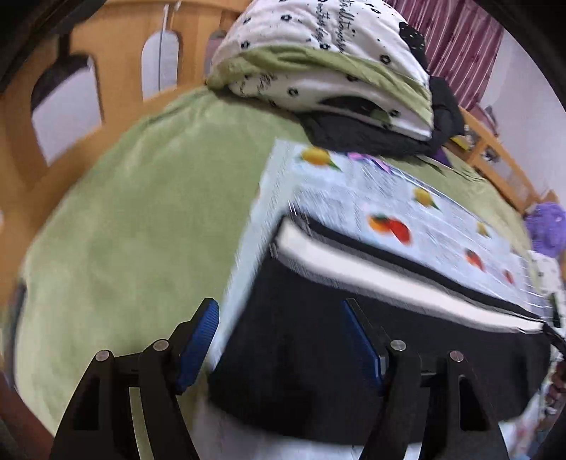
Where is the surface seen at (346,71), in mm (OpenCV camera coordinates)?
(145, -376, 340)

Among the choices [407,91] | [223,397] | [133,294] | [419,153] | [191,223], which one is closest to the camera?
[223,397]

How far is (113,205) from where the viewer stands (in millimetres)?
226

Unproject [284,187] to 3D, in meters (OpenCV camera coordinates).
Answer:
(0.008, -0.085, 0.308)

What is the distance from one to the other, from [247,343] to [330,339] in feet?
0.250

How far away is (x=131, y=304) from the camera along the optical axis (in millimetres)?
170

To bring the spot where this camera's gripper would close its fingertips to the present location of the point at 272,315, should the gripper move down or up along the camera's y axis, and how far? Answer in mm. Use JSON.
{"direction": "down", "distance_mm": 27}

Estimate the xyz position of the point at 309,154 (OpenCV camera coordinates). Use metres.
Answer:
(0.055, -0.166, 0.369)

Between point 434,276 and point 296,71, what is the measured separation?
1.605 feet

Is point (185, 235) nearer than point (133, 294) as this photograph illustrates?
No

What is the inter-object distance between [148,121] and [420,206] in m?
0.586

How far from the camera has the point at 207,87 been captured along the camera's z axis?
495 mm

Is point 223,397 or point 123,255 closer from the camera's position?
point 223,397

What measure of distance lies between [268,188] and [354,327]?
0.811 ft

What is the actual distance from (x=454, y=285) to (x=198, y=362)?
362mm

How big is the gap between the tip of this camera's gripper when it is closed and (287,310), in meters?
0.066

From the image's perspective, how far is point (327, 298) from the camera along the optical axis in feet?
0.673

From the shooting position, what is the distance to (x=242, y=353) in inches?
6.69

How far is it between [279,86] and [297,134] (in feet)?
0.444

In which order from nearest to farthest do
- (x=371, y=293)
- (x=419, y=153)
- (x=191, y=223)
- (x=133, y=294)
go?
1. (x=133, y=294)
2. (x=371, y=293)
3. (x=191, y=223)
4. (x=419, y=153)

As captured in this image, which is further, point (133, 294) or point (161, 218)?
point (161, 218)

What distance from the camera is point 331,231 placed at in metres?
0.262

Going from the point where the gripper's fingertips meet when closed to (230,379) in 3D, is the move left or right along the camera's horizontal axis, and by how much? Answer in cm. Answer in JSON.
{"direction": "left", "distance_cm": 4.0}

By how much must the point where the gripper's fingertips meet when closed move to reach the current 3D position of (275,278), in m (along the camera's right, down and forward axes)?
(-0.003, -0.004, 0.072)

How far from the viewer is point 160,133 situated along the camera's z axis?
13.20 inches

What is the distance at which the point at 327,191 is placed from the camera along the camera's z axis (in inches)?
12.74

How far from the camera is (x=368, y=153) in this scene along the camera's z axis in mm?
445
